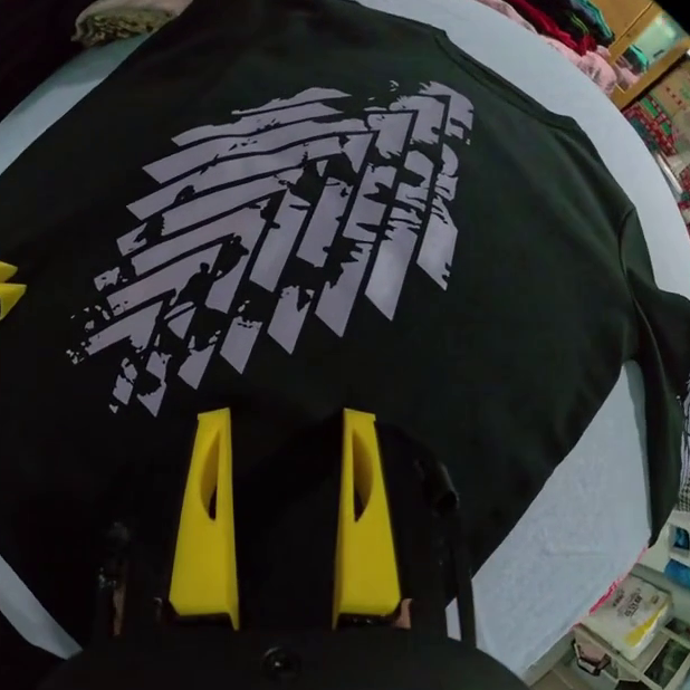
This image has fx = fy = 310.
pixel [154, 443] camera depth (centimeters)	15.3
viewer distance to pixel [54, 217] (centimeters)	17.2
pixel [456, 209]/pixel [42, 315] closer to camera	pixel [42, 315]
measured distance pixel [154, 443] to pixel [456, 209] (centimeters)	26.5
range to pixel [371, 231] (centimeters)	20.8
lens-to-pixel [105, 325] distance (centimeters)	16.3
distance from camera to pixel [481, 410] (centimeters)	19.6
Euclidean distance pixel [371, 231] to pixel [54, 217] (centimeters)	24.5
